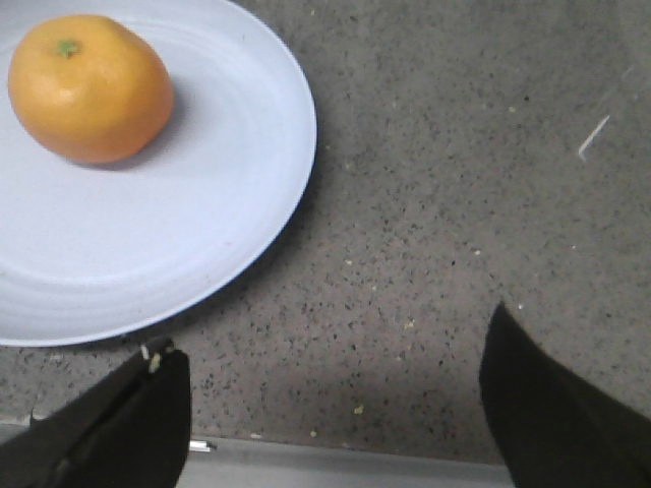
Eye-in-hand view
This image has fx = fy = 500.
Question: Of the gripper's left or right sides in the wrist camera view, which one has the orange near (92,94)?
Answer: left

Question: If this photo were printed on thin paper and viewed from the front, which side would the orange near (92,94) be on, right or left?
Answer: left

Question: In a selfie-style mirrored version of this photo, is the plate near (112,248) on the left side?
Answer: no

